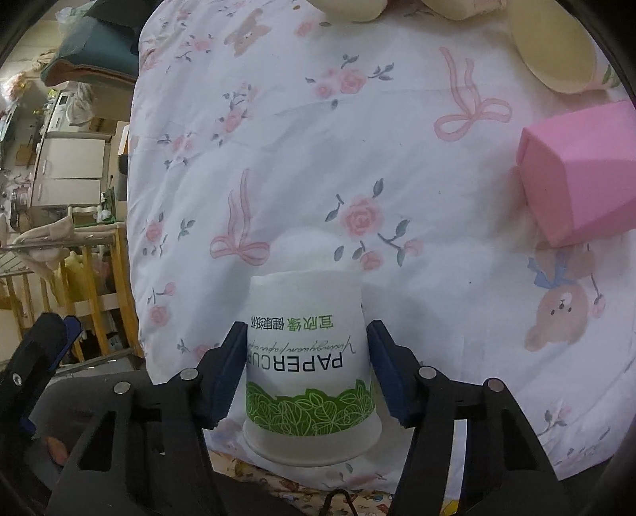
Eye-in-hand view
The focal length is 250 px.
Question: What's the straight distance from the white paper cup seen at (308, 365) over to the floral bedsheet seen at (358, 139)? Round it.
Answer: It comes to 12 centimeters.

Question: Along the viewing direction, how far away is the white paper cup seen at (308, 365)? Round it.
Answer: Maybe 9 centimeters.

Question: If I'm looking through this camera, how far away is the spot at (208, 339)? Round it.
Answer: Depth: 17 centimeters.

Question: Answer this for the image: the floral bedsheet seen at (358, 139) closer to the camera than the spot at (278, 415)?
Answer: nope

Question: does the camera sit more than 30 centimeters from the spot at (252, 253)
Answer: nope

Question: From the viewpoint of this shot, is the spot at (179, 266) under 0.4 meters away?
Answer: yep

